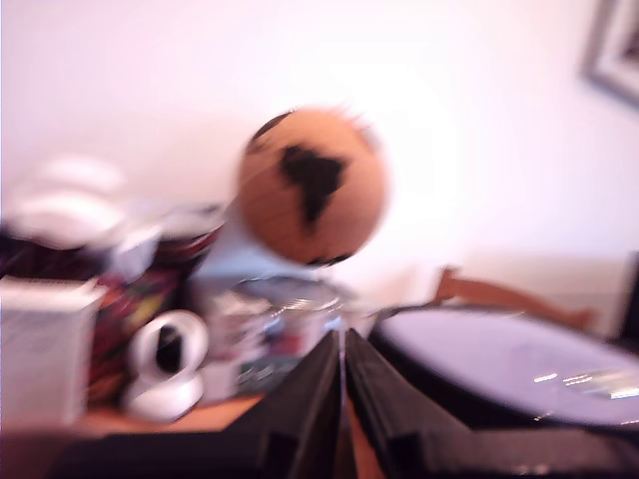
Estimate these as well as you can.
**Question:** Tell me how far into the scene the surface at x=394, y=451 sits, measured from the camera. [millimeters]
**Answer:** 71

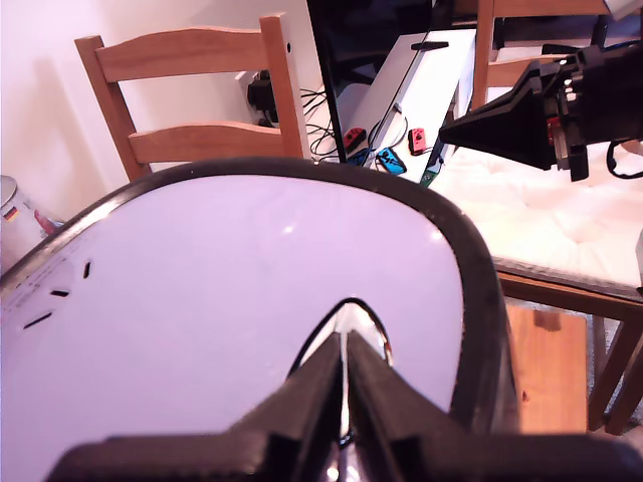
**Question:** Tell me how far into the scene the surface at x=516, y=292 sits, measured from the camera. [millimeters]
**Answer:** 730

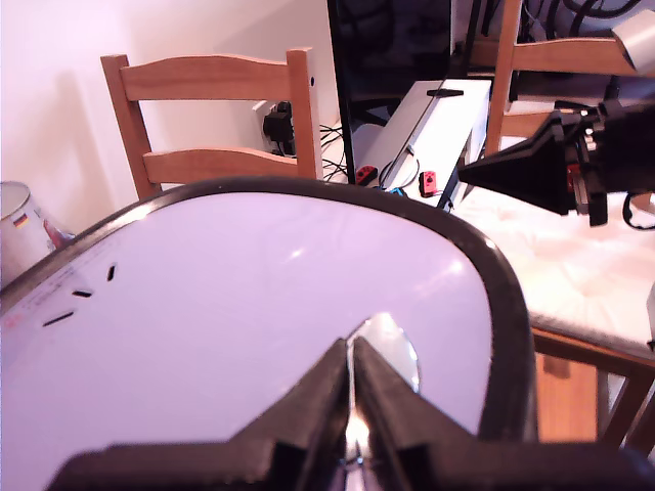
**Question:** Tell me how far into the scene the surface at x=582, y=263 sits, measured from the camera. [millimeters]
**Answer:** 799

